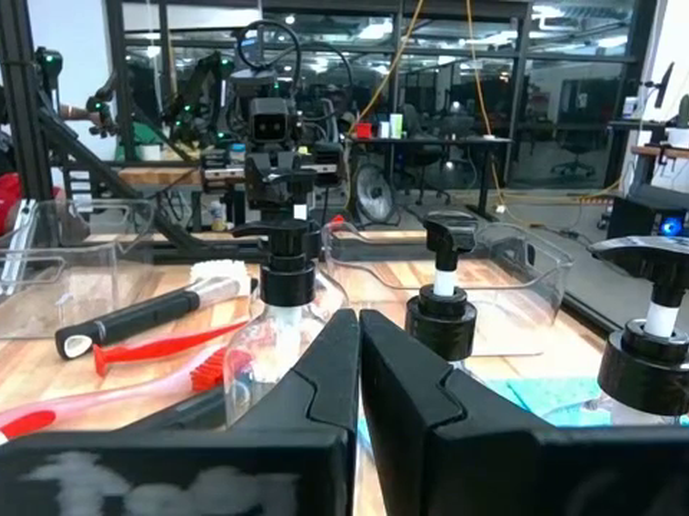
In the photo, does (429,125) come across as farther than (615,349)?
Yes

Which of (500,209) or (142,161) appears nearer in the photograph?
(142,161)

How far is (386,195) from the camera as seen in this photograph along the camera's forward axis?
3.995 meters

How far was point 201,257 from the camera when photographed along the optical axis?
0.747 meters

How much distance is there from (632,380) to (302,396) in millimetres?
247

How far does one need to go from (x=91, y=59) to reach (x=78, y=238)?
11.127ft

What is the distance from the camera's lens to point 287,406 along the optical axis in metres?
0.063

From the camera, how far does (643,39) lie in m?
4.307

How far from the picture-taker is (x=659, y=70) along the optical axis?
4.118 m

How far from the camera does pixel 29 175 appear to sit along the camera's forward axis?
66.9 centimetres

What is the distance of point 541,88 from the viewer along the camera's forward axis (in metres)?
4.451

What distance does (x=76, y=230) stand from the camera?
0.694m

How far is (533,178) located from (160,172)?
13.260 ft

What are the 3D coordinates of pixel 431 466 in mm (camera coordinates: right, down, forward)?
(12, 28, 63)

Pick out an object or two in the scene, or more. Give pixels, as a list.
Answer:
- bottles [287, 338]

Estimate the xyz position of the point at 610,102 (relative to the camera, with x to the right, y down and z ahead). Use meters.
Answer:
(2.554, -1.497, 4.566)

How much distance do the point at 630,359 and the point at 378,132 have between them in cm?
390.7

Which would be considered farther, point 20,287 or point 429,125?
point 429,125
